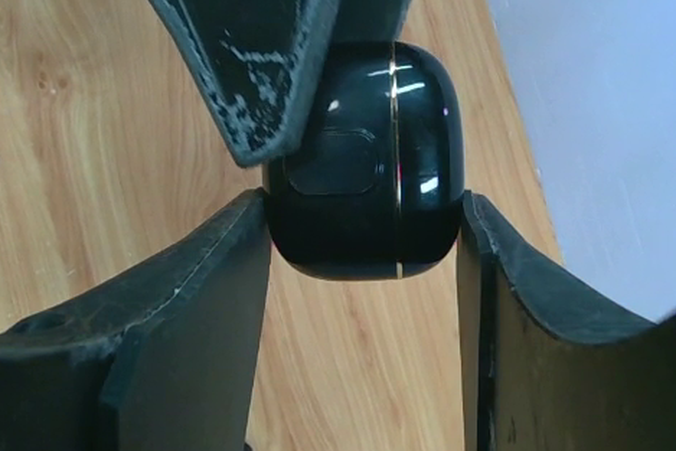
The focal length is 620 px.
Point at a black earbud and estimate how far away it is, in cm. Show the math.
Pixel: (365, 189)
Edge pixels: (363, 43), (363, 278)
Apparent size = 278 − 43 = 235 px
Actual size ≈ 5.1 cm
Depth = focal length × actual size ÷ apparent size = 620 × 5.1 ÷ 235 = 13.5 cm
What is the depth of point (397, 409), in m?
0.46
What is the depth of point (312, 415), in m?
0.41
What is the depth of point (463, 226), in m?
0.12
